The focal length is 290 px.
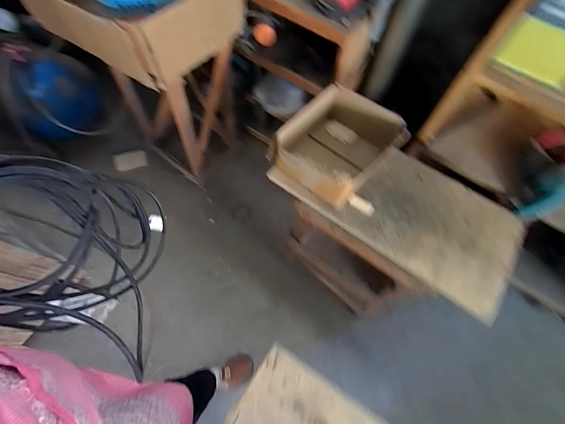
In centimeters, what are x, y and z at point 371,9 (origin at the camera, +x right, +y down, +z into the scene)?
(24.3, -55.1, 79.8)

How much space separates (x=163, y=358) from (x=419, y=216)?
1.005 meters

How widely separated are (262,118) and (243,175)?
28.4 cm

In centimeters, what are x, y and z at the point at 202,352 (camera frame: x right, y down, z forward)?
(-29.9, 52.8, 110.2)

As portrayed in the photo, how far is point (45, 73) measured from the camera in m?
1.015

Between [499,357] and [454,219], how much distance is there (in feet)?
2.653

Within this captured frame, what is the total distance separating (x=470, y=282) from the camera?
68.1cm

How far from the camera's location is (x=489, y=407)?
1116 mm

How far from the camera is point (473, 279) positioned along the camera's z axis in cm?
68.6

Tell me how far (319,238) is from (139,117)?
0.961 meters

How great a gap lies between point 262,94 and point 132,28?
0.600 metres

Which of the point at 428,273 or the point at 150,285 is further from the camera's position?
the point at 150,285

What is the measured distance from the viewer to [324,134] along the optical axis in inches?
34.18

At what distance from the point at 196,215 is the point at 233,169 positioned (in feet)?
0.976

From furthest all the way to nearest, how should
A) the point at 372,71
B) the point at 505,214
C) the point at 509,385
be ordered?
1. the point at 509,385
2. the point at 372,71
3. the point at 505,214

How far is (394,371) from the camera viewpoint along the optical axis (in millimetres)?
1301

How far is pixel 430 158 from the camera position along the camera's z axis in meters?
0.925

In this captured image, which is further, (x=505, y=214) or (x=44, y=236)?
(x=44, y=236)

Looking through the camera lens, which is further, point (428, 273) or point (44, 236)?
point (44, 236)

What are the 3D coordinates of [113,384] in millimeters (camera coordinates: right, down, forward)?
(-371, 379, 644)

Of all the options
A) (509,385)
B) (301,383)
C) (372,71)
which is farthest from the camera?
(509,385)

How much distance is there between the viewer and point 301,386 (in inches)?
20.56

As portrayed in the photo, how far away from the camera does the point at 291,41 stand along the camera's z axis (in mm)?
1013
